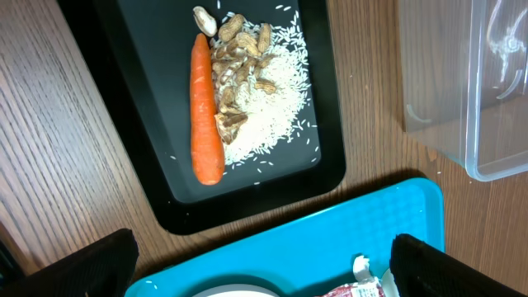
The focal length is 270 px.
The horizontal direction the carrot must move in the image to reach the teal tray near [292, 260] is right.
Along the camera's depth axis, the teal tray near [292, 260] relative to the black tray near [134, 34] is farther.
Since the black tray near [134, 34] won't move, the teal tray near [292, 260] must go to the left in the image to meet it.
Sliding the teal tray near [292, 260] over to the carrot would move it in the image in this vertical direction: up.
